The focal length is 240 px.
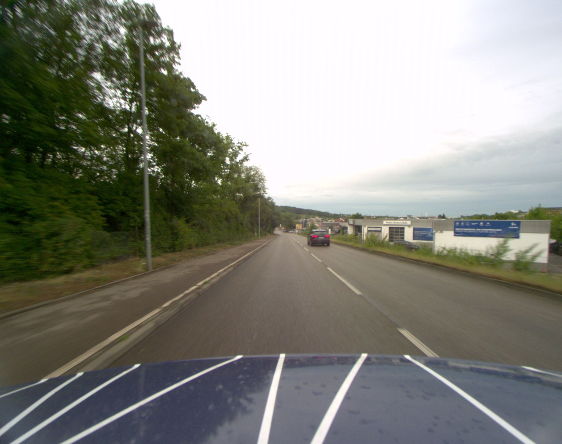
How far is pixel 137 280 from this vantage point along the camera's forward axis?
24.3 feet

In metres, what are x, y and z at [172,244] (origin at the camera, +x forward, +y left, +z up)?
(13.61, 6.09, -1.26)

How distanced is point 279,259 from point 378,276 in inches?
261

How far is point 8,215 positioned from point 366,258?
1411 centimetres

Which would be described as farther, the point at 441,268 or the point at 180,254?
the point at 180,254

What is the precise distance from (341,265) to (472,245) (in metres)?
27.6

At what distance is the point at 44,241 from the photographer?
649 centimetres

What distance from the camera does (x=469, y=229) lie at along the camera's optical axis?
2943cm

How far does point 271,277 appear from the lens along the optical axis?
864 cm

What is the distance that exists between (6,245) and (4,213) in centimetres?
91

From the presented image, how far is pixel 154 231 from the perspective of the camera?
1199cm

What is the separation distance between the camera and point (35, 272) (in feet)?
20.3

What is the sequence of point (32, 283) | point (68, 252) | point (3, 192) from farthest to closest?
point (68, 252)
point (32, 283)
point (3, 192)

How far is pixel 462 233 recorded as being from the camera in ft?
98.0

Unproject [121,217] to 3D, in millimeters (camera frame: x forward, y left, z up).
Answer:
(11079, 7232, 172)

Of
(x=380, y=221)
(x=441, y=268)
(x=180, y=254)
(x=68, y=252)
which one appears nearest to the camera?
(x=68, y=252)

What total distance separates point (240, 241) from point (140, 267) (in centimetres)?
2167

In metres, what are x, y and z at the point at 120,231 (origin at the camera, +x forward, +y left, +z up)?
(10.36, 6.81, -0.42)

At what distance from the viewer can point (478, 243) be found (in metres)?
28.9

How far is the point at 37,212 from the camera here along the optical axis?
6.50 meters

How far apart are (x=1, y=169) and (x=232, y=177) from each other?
20.3 meters

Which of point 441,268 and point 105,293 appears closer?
point 105,293

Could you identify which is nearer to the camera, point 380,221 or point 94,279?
point 94,279
